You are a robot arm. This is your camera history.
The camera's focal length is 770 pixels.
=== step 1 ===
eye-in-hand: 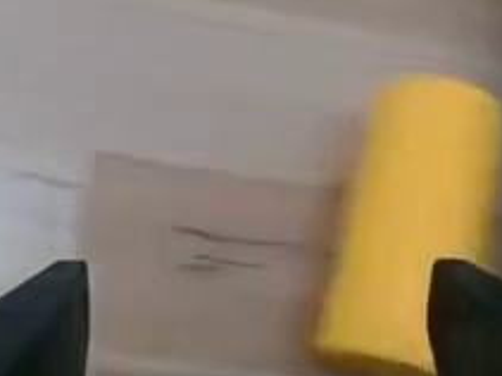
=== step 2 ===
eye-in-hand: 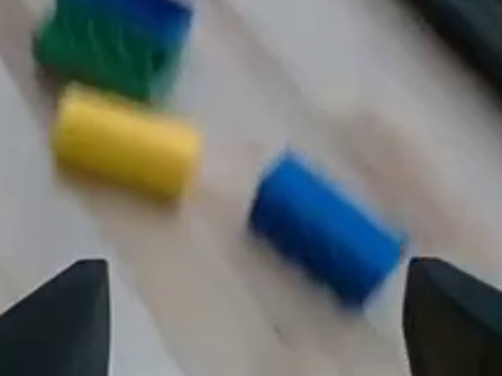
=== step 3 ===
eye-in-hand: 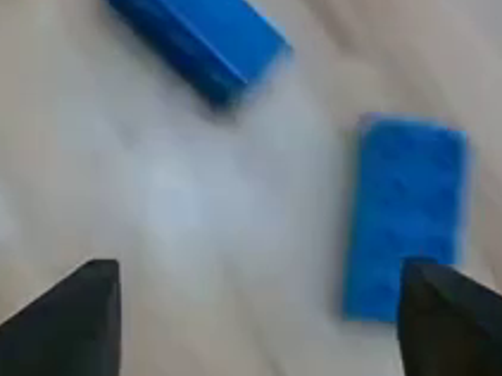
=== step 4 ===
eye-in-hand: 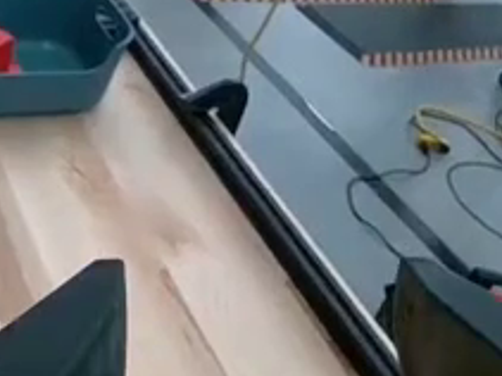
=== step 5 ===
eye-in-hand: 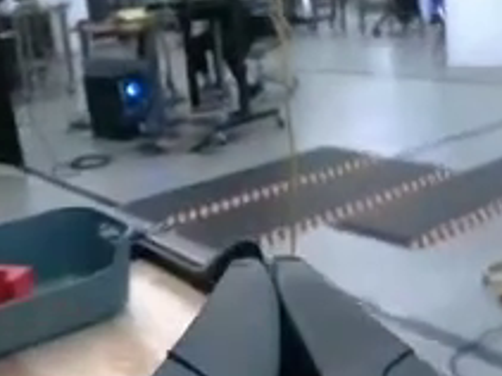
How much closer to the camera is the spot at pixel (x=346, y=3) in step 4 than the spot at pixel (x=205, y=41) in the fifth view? 196.3 cm
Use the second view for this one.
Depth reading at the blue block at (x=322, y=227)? roughly 31.6 cm
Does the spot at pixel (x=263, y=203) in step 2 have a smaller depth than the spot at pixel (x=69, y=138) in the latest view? yes
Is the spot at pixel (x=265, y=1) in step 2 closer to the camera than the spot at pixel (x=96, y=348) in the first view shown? no
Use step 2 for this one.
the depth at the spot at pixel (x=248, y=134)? roughly 37.5 cm
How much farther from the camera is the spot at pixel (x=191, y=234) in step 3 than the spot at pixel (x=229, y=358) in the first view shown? 8.6 cm
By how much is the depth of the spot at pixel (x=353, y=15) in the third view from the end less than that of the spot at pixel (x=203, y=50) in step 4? 270.4 cm
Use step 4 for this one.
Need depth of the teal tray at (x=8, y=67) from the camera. roughly 64.2 cm
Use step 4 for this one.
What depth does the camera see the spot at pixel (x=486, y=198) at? roughly 274.7 cm
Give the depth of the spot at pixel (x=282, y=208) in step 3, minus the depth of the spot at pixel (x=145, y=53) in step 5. -553.8 cm
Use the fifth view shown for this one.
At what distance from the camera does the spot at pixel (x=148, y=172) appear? roughly 499.3 cm
